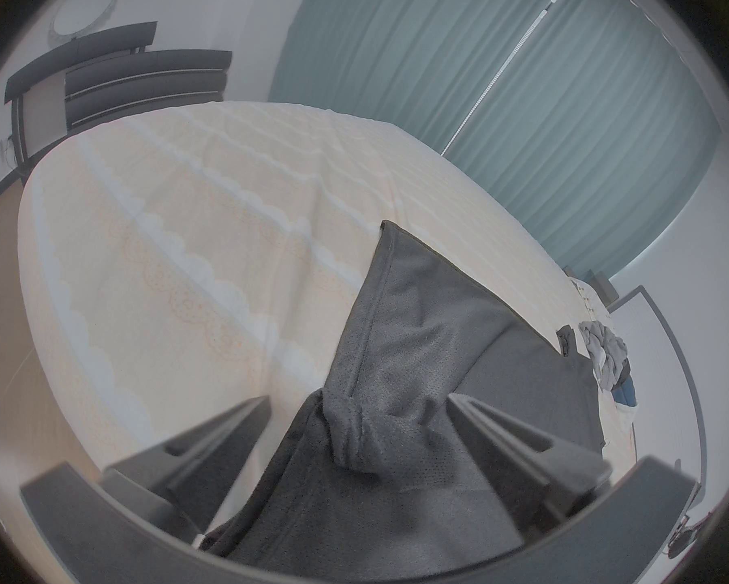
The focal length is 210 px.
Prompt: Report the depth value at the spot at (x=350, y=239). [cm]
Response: The depth is 18.2 centimetres.

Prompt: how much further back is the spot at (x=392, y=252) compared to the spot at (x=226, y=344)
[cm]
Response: It's 9.7 centimetres farther away.

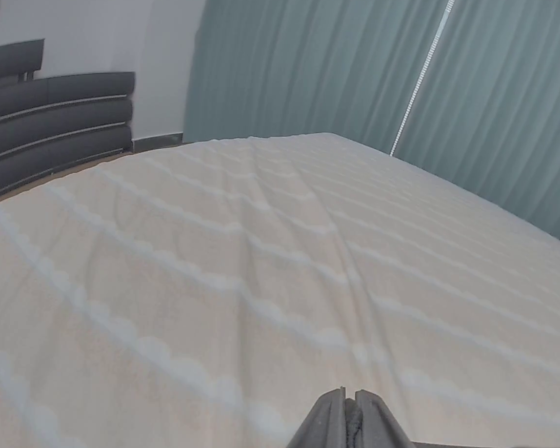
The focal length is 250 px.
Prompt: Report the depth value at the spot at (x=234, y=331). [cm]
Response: The depth is 16.6 centimetres.

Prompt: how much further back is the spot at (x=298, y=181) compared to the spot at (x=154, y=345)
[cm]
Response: It's 29.4 centimetres farther away.

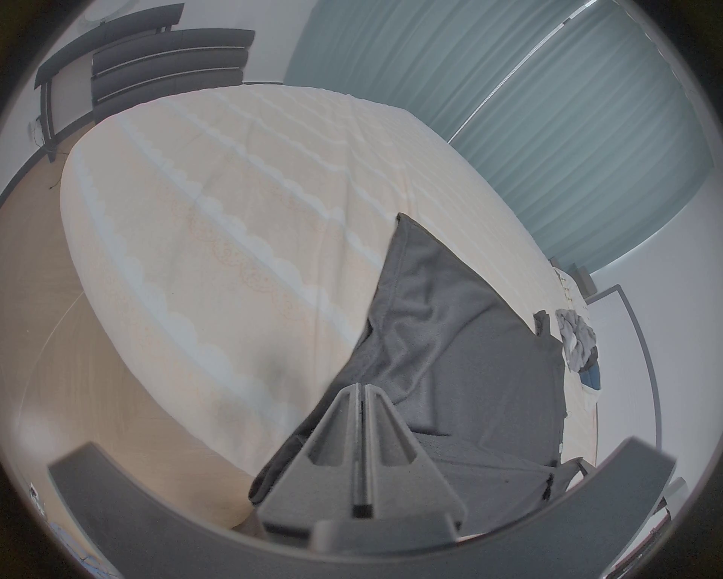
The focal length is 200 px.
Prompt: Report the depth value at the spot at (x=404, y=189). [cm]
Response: The depth is 28.6 centimetres.

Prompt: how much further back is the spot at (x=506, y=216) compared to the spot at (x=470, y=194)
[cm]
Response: It's 20.4 centimetres farther away.

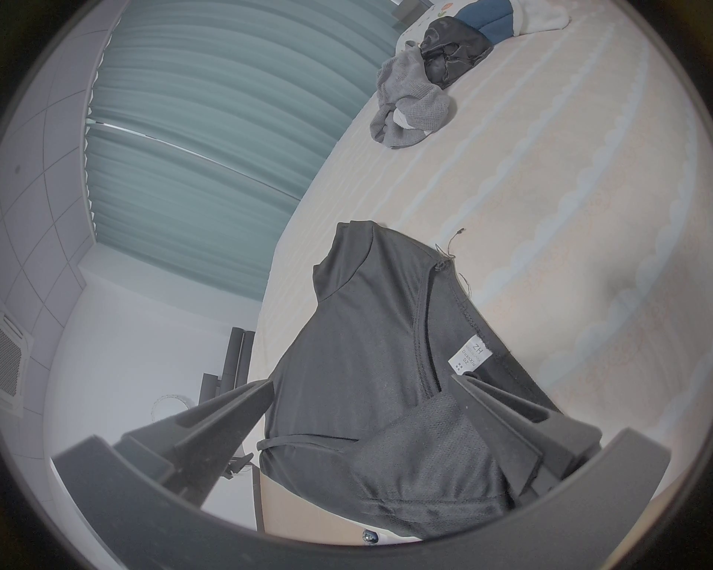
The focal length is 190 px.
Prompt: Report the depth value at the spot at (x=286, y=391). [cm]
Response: The depth is 38.7 centimetres.

